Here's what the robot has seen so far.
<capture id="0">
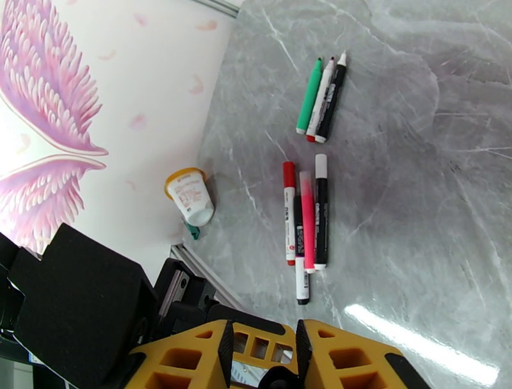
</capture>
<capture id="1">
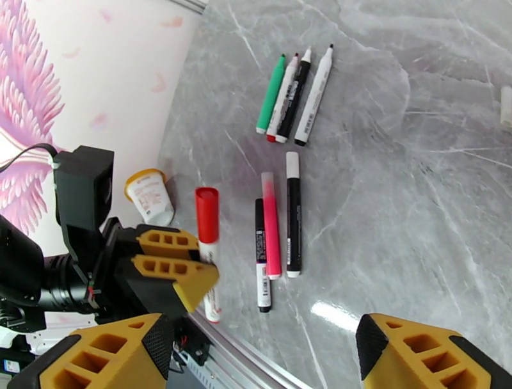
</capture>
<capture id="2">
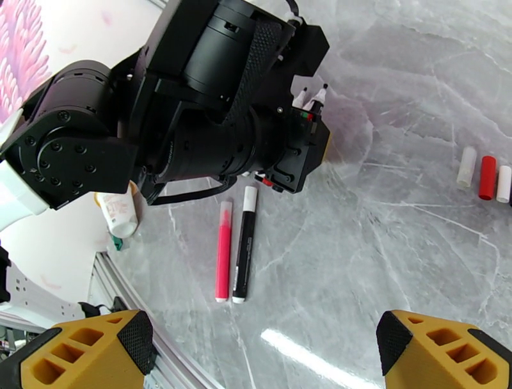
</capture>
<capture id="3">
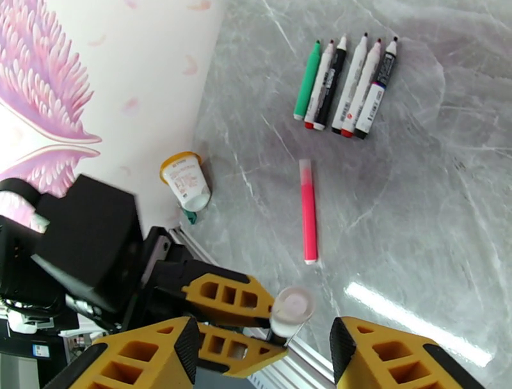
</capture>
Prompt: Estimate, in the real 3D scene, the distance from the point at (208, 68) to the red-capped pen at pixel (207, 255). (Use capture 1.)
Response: Approximately 17.9 in.

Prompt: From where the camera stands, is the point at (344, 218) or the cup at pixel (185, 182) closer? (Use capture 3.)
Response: The point at (344, 218).

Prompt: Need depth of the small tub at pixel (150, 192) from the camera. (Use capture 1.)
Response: Approximately 20.1 in.

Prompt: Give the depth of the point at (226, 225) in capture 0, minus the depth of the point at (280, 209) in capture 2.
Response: 8.0 in.

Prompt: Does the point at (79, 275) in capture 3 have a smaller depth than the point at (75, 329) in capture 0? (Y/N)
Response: N.

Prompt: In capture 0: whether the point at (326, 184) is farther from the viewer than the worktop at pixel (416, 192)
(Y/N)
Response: Y.

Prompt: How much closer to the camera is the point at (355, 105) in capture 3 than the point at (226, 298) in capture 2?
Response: 1.8 in.

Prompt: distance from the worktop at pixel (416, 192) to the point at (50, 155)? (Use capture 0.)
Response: Approximately 29.5 in.

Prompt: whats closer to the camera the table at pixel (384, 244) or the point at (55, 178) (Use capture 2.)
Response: The point at (55, 178).

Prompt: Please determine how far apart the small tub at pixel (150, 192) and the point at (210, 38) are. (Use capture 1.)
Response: Approximately 14.6 in.

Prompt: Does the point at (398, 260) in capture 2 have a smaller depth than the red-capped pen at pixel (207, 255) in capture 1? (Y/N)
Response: N.

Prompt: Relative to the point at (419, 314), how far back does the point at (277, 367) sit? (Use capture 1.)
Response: Approximately 4.2 in.

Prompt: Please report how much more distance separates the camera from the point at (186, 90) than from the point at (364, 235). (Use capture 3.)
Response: Approximately 14.9 in.

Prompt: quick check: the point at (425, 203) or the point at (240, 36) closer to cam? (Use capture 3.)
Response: The point at (425, 203).

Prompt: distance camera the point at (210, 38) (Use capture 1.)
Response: Approximately 21.2 in.

